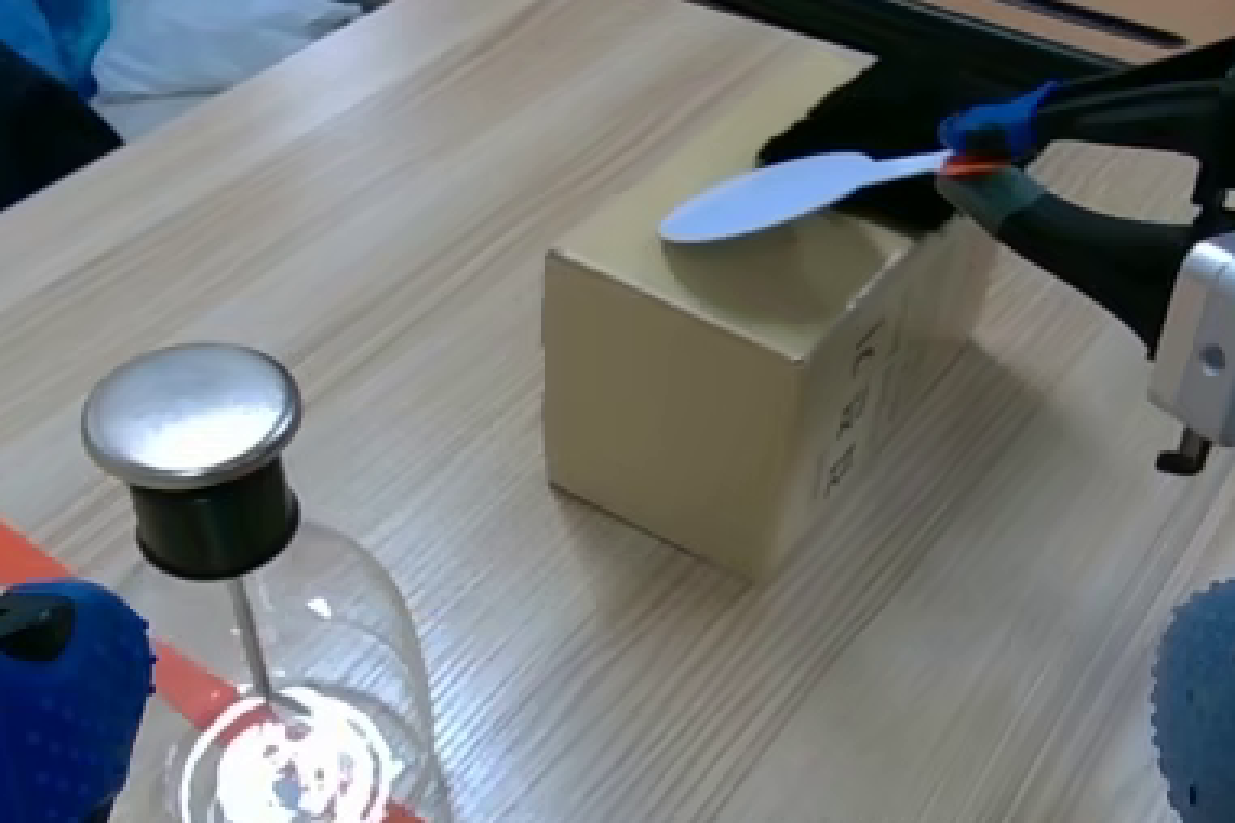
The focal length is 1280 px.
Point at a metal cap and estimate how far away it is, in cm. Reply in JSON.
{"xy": [179, 419], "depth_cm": 28.6}
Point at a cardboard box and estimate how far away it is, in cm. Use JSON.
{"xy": [727, 380], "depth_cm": 39.9}
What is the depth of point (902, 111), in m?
0.449
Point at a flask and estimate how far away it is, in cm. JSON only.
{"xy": [319, 737], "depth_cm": 34.1}
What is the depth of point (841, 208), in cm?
42.6
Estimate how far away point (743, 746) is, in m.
0.409
